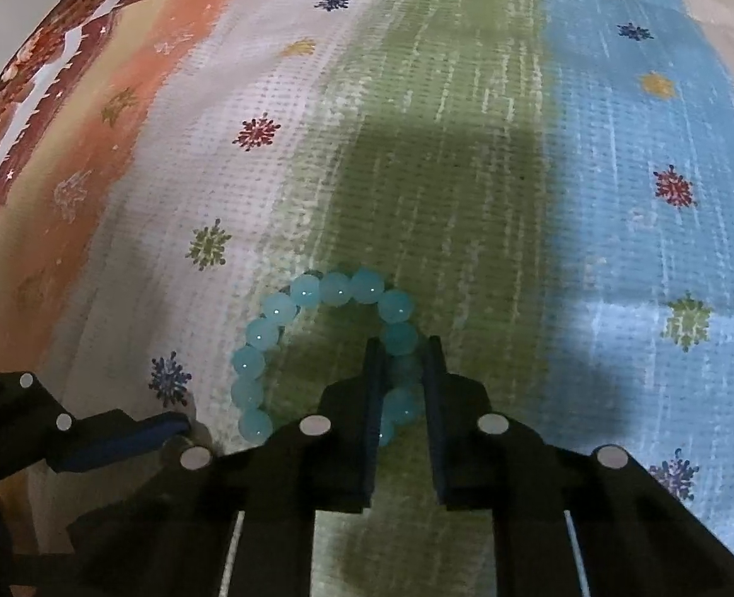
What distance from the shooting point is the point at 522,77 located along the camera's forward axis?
0.484 ft

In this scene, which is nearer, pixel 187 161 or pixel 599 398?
pixel 599 398

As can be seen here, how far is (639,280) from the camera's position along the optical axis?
11.3 cm

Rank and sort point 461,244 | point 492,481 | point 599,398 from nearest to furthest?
point 492,481
point 599,398
point 461,244

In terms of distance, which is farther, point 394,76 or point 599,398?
point 394,76

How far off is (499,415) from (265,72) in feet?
0.647

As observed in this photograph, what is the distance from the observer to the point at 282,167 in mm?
157

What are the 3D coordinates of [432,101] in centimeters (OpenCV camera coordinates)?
(2.8, -8.6, 15.3)

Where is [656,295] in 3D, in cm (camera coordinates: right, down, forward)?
(10.2, 0.1, 11.0)

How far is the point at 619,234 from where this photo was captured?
0.119 m

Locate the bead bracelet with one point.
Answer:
(304,292)

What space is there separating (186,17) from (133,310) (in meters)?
0.245

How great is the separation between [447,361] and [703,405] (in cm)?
9.7

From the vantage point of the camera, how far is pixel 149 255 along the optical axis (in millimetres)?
159

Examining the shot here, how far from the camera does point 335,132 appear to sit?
15.7 centimetres

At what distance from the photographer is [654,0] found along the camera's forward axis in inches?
5.89

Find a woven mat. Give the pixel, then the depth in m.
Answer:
(625,166), 0.125 m

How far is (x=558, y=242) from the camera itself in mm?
124

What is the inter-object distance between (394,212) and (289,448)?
94 mm
